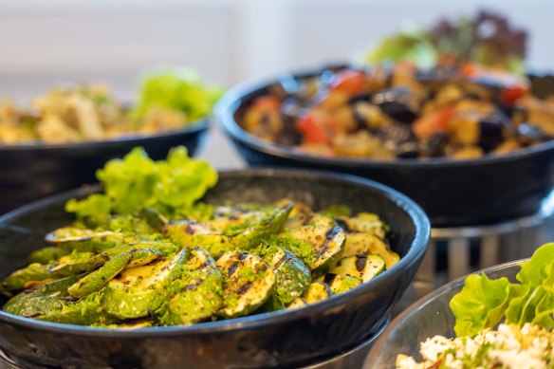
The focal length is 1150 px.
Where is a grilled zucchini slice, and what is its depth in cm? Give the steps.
Position in the image: (230, 230)
Endpoints: (172, 239), (284, 223)
Apparent size = sqrt((284 - 172)^2 + (239 - 223)^2) = 113 px
Real size ≈ 8.1 cm
Distance = focal length * real size / apparent size = 1150 * 8.1 / 113 = 82.4 cm
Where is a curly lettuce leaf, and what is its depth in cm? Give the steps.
Position in the image: (147, 185)
Endpoints: (65, 204), (215, 172)
Apparent size = sqrt((215 - 65)^2 + (204 - 172)^2) = 153 px
Real size ≈ 12.6 cm
Distance = focal length * real size / apparent size = 1150 * 12.6 / 153 = 94.7 cm
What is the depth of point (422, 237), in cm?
78.3
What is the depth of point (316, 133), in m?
1.117
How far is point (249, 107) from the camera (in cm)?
128.4
